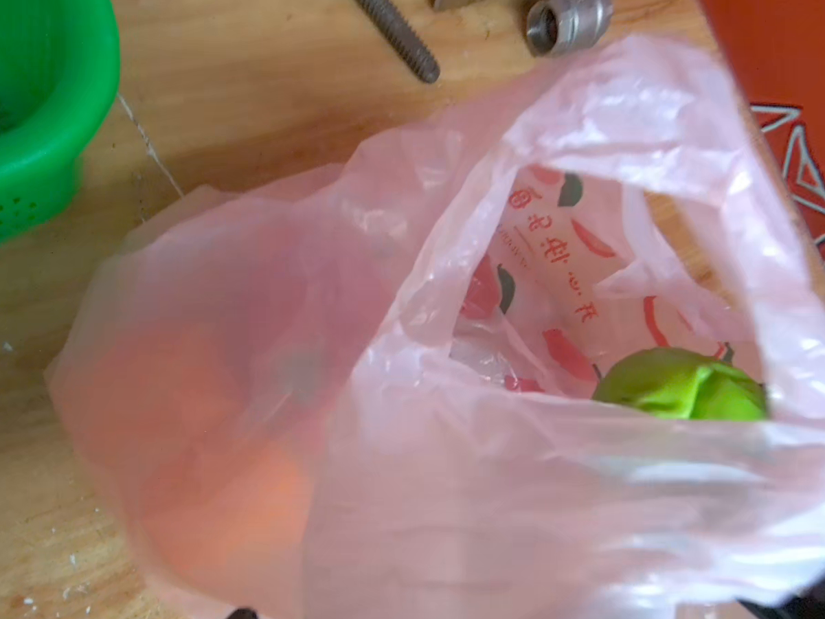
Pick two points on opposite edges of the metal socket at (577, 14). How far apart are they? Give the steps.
Physical size ≈ 6.8 cm
Edges: (526, 28), (612, 6)
Apparent size = √((612 - 526)² + (28 - 6)²) = 89 px
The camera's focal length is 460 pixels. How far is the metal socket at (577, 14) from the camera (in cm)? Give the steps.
Distance = focal length · physical size / apparent size = 460 · 6.8 / 89 = 35.1 cm
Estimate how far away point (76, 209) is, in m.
0.244
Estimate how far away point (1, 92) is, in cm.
23.6
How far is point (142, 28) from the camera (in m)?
0.273
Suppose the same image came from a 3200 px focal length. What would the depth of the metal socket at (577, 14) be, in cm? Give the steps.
Distance = focal length · physical size / apparent size = 3200 · 6.8 / 89 = 244.5 cm
